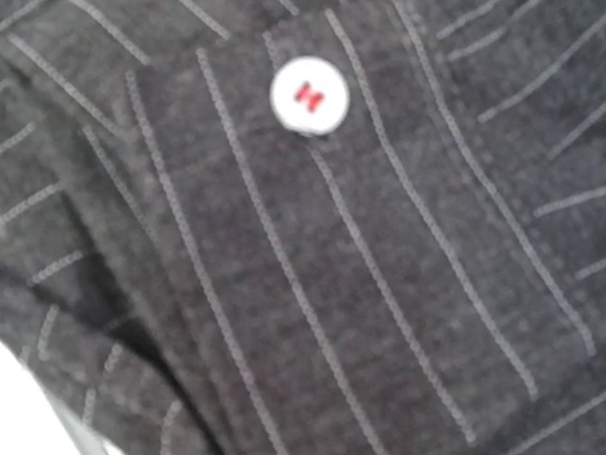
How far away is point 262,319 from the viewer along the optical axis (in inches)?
3.86

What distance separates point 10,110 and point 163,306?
51 millimetres

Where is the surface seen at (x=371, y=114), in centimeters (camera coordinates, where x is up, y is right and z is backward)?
(1.8, 1.1, -10.6)

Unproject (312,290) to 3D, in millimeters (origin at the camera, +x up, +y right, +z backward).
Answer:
(-10, 1, -100)

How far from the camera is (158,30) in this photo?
11.3 cm

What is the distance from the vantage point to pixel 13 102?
4.61 inches

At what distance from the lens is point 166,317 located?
0.325ft

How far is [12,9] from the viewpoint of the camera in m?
0.118

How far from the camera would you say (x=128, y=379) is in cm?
9.4

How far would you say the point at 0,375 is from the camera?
0.143 metres

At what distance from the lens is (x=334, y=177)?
105 millimetres

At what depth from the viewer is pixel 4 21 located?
118mm

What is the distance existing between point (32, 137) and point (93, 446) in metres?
0.071

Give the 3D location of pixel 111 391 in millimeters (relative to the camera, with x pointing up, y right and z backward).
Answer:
(-24, -28, -93)
